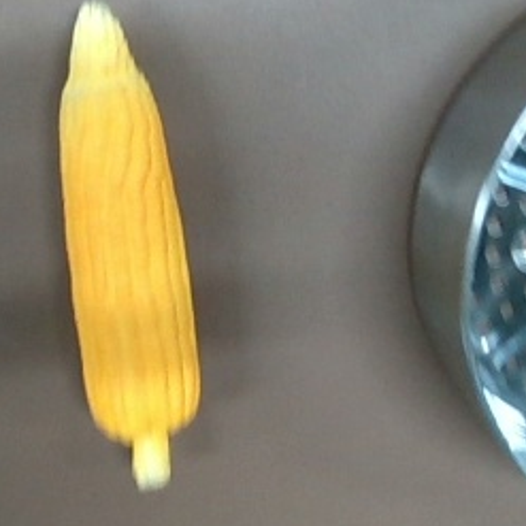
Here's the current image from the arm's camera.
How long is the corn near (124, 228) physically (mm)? It's about 209 millimeters long.
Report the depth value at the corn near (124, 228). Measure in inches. It's 12.9 inches away.
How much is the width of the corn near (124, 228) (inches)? Best guess: 1.8 inches.
